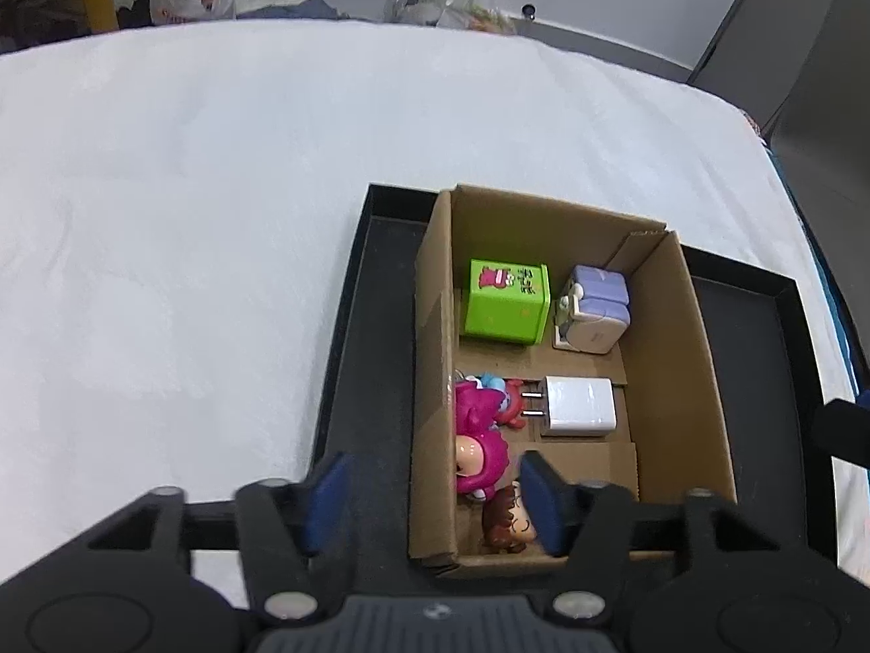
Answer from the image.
1. In the real world, how wide is the green cube seen at column 507, row 299? Use a full sentence.
The real-world width of the green cube seen at column 507, row 299 is close to 5.1 centimetres.
2. dist the cardboard box seen at column 705, row 365 to the brown-haired doll seen at column 510, row 517? Use a full sentence.
Measured point to point, the cardboard box seen at column 705, row 365 and the brown-haired doll seen at column 510, row 517 are 14.0 centimetres apart.
3. how far between the white cloth seen at column 144, row 232 and the lilac adapter seen at column 596, row 310
Use a full sentence.
The segment joining the white cloth seen at column 144, row 232 and the lilac adapter seen at column 596, row 310 has a length of 34.5 centimetres.
4. Depth of the black tray seen at column 362, row 333 from the viewer? Use a full sentence.
The scene depth at the black tray seen at column 362, row 333 is 32.7 centimetres.
5. how far apart the white charger seen at column 577, row 406 and the black tray seen at column 362, row 333
Use a full sentence.
The distance of the white charger seen at column 577, row 406 from the black tray seen at column 362, row 333 is about 14.8 centimetres.
